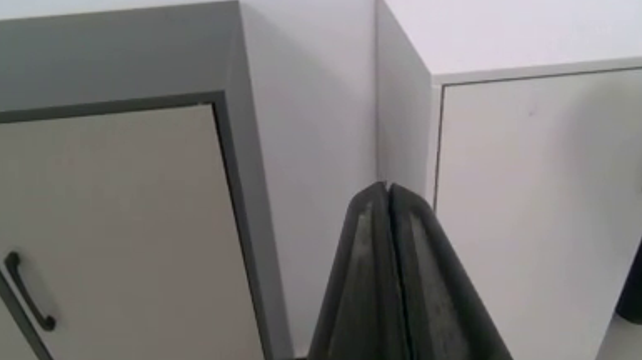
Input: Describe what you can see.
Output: Two cabinets stand against a white wall, one grey-framed on the left and one white on the right, with dark gripper fingers in front.
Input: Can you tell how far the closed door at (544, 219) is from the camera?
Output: about 60.8 centimetres
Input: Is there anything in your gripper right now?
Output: No, the gripper's fingers are closed together with nothing visible between them.
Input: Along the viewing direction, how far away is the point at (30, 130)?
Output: about 50.4 centimetres
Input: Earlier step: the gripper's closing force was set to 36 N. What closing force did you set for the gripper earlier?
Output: 36 N
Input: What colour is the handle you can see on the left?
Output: Black
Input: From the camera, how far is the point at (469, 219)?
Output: about 59.9 centimetres
